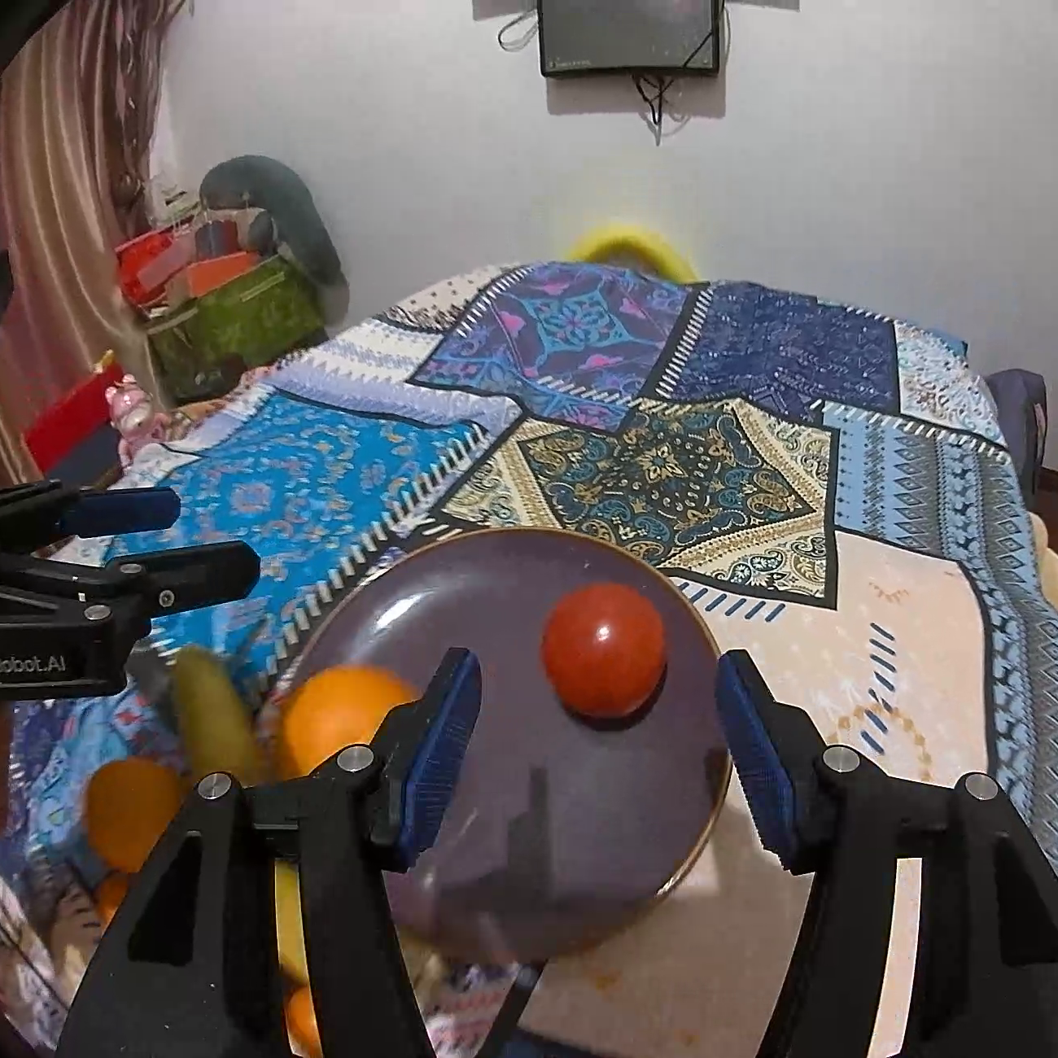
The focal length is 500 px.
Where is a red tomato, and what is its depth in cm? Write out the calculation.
Pixel: (605, 652)
Endpoints: (539, 655), (667, 655)
Apparent span = 667 - 539 = 128 px
Real span: about 4.7 cm
Distance from the camera = focal length * real span / apparent span = 500 * 4.7 / 128 = 18.4 cm
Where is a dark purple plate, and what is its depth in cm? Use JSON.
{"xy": [479, 619], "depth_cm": 22.6}
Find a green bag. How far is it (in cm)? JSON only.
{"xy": [227, 310], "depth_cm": 99.4}
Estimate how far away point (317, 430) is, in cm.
36.0
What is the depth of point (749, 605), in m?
0.239
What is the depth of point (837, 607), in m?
0.231
